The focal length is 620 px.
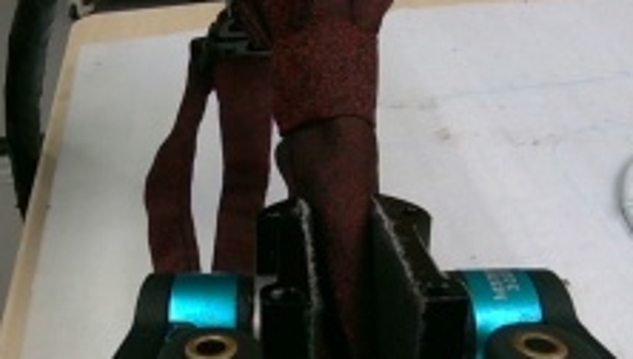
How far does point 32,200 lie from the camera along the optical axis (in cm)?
35.2

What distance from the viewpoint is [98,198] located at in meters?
0.35

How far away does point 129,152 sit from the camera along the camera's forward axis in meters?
0.39

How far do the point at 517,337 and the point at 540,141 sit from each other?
347 millimetres

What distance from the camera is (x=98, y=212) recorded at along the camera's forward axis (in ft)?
1.12

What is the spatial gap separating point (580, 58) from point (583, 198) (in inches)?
6.39

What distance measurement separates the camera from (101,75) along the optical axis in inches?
18.04

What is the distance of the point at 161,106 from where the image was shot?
42.5cm

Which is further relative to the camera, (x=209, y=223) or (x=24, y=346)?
(x=209, y=223)

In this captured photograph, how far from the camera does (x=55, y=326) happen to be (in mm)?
281

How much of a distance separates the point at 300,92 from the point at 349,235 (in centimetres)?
2.2

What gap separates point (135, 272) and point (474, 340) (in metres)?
0.26

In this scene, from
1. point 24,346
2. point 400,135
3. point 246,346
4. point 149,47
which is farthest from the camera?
point 149,47

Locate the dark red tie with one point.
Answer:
[326, 192]

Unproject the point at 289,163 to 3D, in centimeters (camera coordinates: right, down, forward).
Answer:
(-0.4, -0.2, 9.1)

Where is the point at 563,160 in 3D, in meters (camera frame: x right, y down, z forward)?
(0.146, -0.010, 0.380)

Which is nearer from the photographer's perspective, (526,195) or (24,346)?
(24,346)

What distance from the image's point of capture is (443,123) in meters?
0.41
